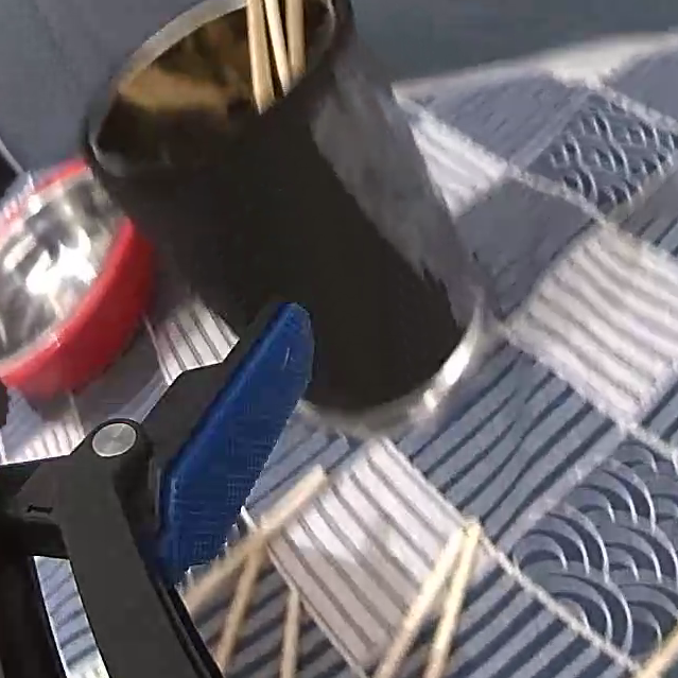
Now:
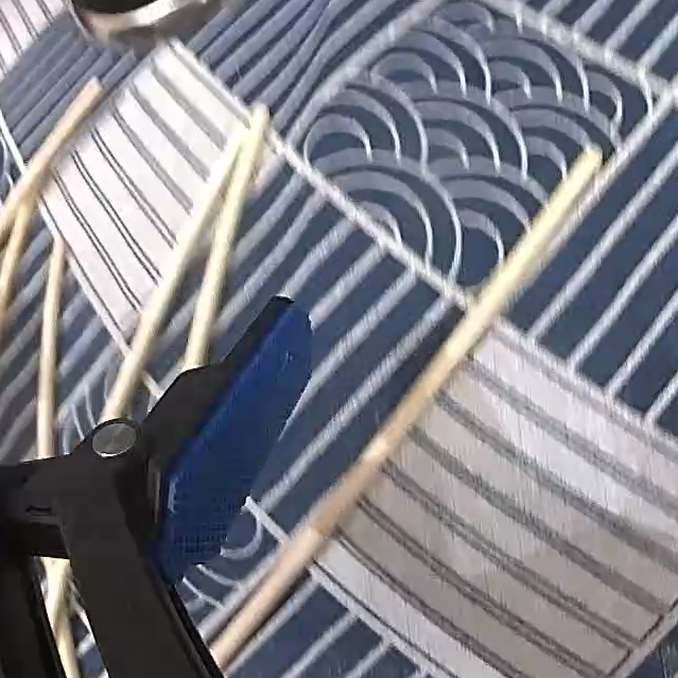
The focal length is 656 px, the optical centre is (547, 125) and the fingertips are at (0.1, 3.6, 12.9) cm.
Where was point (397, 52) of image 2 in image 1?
[584, 489]
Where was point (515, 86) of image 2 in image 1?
[672, 518]
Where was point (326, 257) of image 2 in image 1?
[533, 636]
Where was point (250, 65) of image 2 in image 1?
[459, 476]
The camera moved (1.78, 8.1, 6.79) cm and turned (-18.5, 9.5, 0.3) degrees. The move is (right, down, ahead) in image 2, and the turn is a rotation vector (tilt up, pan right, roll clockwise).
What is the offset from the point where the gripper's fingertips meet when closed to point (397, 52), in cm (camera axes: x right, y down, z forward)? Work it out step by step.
Match in image 1: (584, 489)
Lens distortion: too large to triangulate
Depth by eye: about 18.5 cm
Right of the camera = (x - centre x) * depth / focal length = (397 - 547) * 18.5 / 656 = -4.2 cm
Down from the camera = (y - centre y) * depth / focal length = (52 - 125) * 18.5 / 656 = -2.1 cm
From the fingertips = (right, down, depth) - fingertips = (-4.2, -2.1, 18.5) - (0.1, 3.6, 12.9) = (-4.3, -5.7, 5.6) cm
Would the fingertips close on that exact spot? no
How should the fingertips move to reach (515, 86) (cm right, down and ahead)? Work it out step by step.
Match in image 1: (672, 518)
Lens distortion: too large to triangulate
Depth by eye: about 17.6 cm
Right of the camera = (x - centre x) * depth / focal length = (515 - 547) * 17.6 / 656 = -0.9 cm
Down from the camera = (y - centre y) * depth / focal length = (86 - 125) * 17.6 / 656 = -1.0 cm
From the fingertips = (right, down, depth) - fingertips = (-0.9, -1.0, 17.6) - (0.1, 3.6, 12.9) = (-1.0, -4.6, 4.7) cm
Would the fingertips close on that exact spot? no
